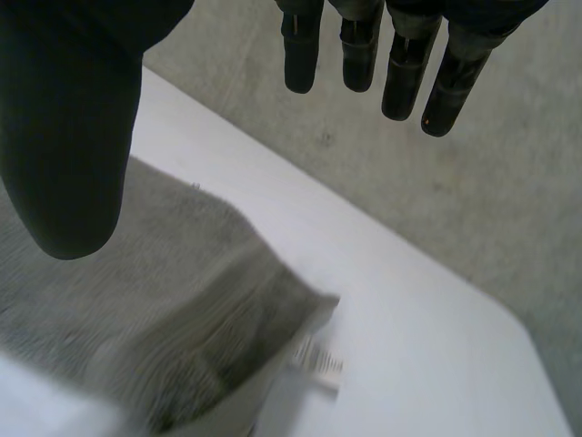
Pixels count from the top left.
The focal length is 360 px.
- pixel (336, 299) camera distance (centimetres): 36.0
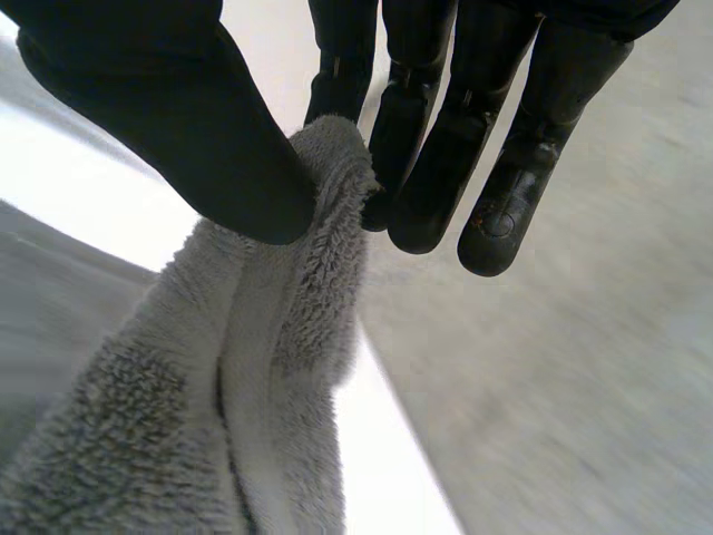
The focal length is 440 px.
- pixel (539, 216) camera distance (centimetres): 61.2
